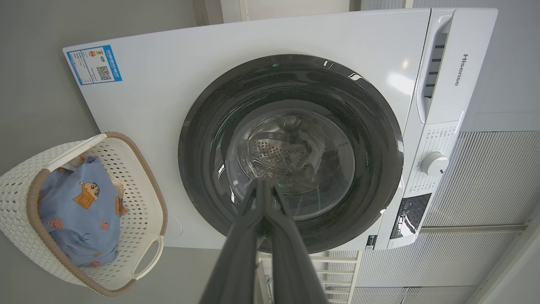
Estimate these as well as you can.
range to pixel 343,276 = 1.864 metres
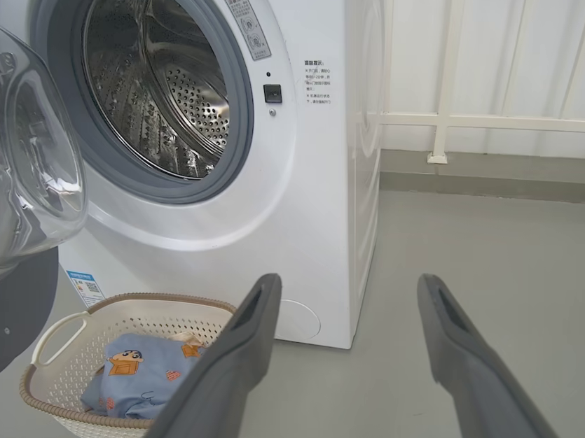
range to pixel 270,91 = 0.423 metres
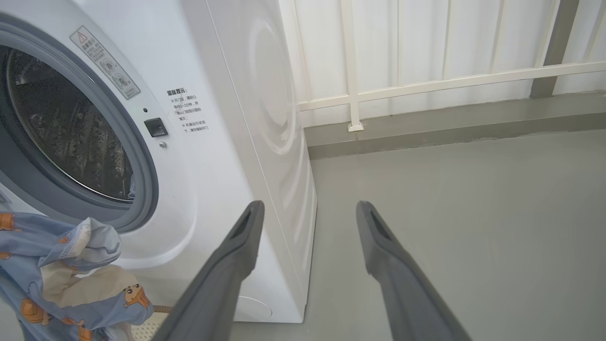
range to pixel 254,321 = 0.483 metres
